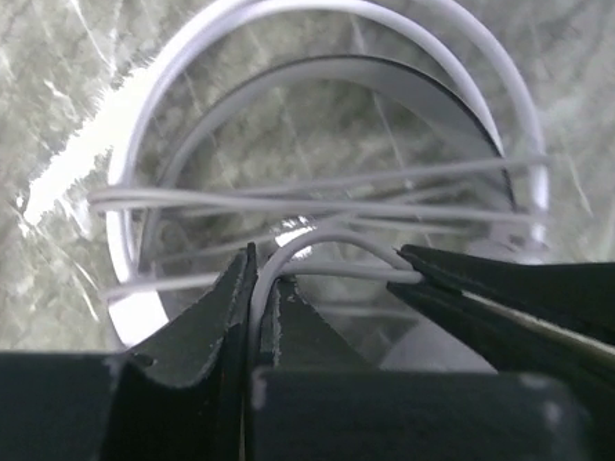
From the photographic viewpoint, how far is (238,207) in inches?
9.45

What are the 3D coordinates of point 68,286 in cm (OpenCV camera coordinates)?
(-11.0, 2.6, 24.6)

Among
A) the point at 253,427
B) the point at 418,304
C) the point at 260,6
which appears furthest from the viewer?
the point at 260,6

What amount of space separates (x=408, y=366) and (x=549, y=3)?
179 mm

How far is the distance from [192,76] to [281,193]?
64 millimetres

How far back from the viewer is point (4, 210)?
0.761 ft

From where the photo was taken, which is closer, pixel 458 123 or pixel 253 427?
pixel 253 427

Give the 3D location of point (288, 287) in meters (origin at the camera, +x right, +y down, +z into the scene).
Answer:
(-0.004, 0.012, 0.114)

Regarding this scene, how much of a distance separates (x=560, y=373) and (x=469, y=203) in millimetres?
164

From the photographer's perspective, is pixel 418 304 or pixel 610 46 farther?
pixel 610 46

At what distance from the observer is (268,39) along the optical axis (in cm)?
22.3

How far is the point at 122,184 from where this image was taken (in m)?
0.228

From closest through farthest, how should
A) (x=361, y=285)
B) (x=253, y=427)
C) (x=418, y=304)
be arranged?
(x=253, y=427)
(x=418, y=304)
(x=361, y=285)

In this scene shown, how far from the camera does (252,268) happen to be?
0.128 meters

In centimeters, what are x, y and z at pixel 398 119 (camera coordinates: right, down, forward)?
(4.0, -5.0, 24.0)

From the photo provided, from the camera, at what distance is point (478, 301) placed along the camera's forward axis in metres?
0.118

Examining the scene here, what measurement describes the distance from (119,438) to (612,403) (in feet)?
0.254

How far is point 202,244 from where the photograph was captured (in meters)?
0.246

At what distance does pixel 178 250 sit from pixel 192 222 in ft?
0.047

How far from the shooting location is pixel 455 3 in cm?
22.2

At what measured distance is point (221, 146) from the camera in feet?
0.771

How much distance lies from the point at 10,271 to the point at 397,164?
18.3cm

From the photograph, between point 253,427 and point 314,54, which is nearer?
point 253,427
